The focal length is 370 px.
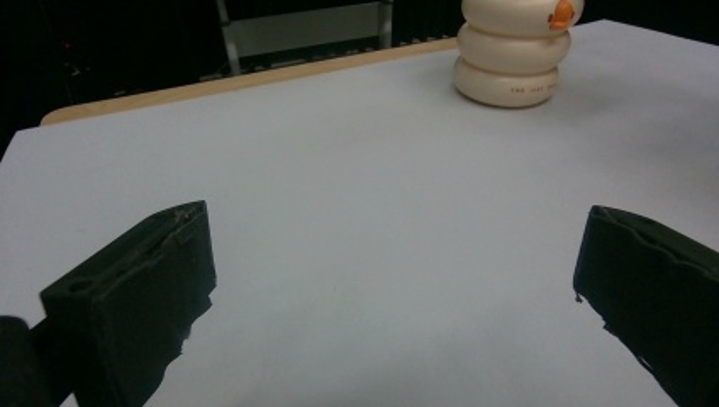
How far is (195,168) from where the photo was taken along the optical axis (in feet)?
0.916

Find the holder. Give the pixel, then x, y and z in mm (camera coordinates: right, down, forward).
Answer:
(509,53), at (131, -130, 316)

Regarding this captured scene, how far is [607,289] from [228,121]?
1.075ft

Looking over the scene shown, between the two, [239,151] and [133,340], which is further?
[239,151]

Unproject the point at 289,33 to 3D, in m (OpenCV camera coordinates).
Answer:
(-0.303, -0.750, 1.611)

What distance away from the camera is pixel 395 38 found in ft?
6.410

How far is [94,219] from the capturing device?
0.236 m

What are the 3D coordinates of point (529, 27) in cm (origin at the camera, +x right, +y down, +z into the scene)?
(14.2, -14.4, 30.0)

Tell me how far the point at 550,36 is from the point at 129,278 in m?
0.351

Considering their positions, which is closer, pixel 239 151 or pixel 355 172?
pixel 355 172

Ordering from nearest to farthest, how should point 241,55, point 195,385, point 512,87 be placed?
point 195,385, point 512,87, point 241,55

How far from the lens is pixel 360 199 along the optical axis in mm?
249

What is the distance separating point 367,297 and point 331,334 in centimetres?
2.7

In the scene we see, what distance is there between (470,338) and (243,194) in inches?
6.75

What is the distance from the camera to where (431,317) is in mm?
178

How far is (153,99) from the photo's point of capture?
0.422 metres

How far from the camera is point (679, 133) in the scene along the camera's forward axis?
0.312 metres

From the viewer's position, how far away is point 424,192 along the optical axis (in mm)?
253
